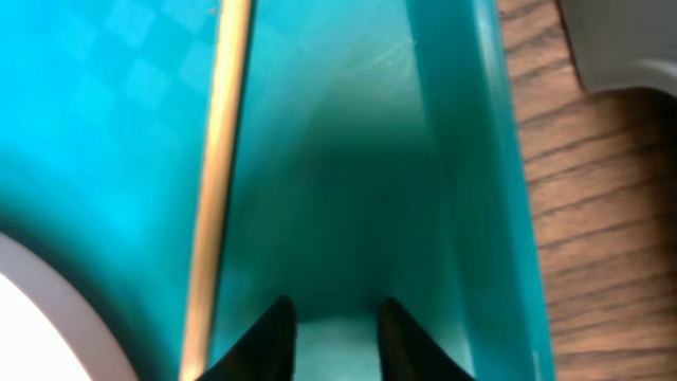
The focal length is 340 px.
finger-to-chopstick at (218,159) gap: 54 millimeters
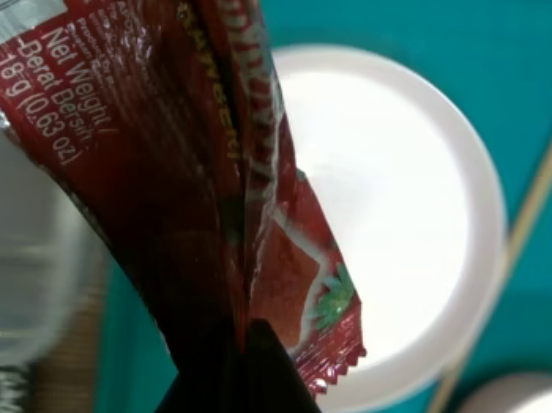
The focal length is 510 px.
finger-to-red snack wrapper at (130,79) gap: 51 millimeters
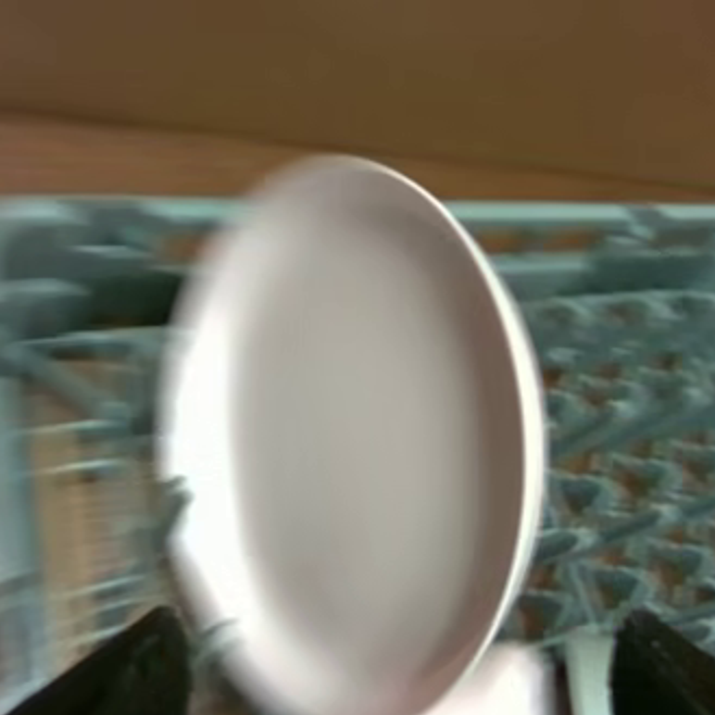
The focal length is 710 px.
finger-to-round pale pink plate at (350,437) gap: 155 millimeters
